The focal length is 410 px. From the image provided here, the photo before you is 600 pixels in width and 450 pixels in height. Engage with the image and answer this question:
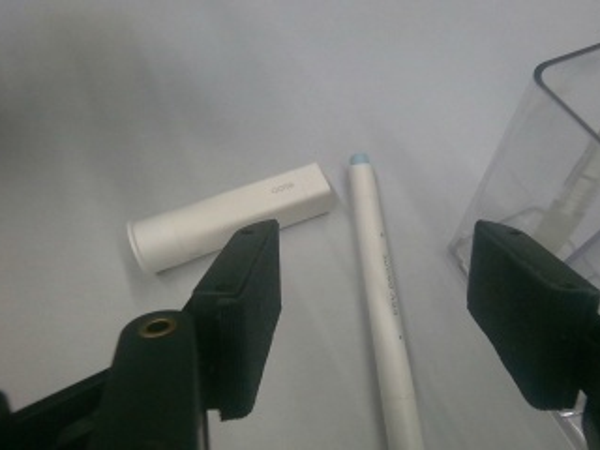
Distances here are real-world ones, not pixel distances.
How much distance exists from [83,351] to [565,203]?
0.617 feet

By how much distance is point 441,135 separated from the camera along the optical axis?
226 millimetres

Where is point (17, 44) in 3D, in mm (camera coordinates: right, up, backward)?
(-186, 120, -283)

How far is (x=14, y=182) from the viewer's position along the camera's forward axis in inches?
8.86

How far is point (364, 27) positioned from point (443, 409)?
0.244 meters

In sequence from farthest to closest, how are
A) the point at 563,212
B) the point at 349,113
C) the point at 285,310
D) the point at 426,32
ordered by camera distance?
the point at 426,32, the point at 349,113, the point at 285,310, the point at 563,212

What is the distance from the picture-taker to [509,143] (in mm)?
121

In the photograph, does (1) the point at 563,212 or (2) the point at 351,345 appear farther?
(2) the point at 351,345

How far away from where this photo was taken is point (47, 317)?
7.32 inches

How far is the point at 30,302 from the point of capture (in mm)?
190

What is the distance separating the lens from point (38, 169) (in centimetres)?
22.9

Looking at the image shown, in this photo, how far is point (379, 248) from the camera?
182 mm

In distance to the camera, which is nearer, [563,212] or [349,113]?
[563,212]

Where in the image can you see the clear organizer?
(589, 120)

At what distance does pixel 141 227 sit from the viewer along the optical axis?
0.179 metres

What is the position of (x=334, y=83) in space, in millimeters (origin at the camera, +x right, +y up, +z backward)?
(22, 88, -252)

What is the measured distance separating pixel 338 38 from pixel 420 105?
80 mm

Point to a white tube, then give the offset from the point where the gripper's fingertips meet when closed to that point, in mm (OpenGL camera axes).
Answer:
(229, 214), offset (-48, 11, -71)

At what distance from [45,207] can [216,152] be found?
0.293 ft
